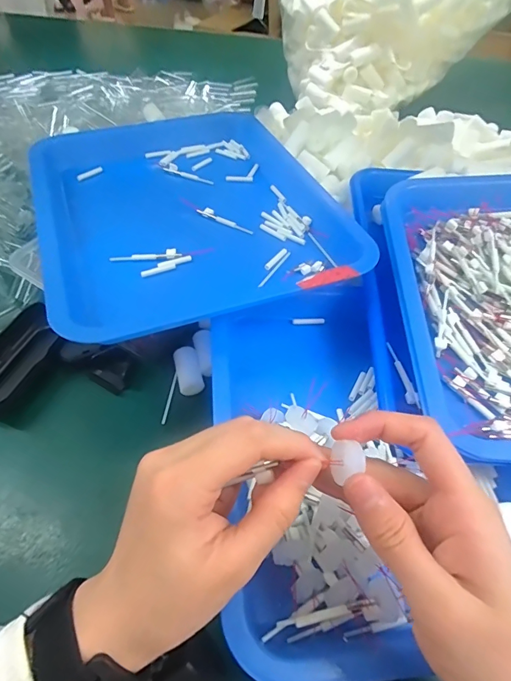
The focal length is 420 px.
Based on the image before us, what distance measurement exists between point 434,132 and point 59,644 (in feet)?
1.841

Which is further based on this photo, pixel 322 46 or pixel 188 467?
pixel 322 46

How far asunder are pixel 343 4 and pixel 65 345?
606 mm

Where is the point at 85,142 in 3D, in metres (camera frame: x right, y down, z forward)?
(-0.195, -0.228, 0.484)

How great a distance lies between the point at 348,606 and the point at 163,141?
0.507m

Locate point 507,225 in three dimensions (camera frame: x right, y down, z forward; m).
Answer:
(0.220, -0.100, 0.367)

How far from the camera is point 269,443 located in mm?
177

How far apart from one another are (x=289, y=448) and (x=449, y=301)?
235 millimetres

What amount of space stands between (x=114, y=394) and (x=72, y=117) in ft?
1.321

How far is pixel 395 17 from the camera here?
1.910ft

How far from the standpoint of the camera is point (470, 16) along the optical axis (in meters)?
0.590

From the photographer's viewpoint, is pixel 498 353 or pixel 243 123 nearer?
pixel 498 353

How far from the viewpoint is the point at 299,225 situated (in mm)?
414

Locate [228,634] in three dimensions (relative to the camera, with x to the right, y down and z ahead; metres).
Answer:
(-0.014, 0.149, 0.213)

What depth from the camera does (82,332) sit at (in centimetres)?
29.5

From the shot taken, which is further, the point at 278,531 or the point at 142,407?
the point at 142,407

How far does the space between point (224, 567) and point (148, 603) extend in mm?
34

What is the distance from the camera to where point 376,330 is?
0.333 m

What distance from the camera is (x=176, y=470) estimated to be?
0.562 feet

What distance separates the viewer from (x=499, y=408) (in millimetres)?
294

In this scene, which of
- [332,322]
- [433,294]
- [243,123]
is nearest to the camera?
[433,294]

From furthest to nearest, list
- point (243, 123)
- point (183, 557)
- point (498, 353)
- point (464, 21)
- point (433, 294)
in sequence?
1. point (464, 21)
2. point (243, 123)
3. point (433, 294)
4. point (498, 353)
5. point (183, 557)

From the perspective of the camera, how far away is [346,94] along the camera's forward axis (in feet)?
2.085
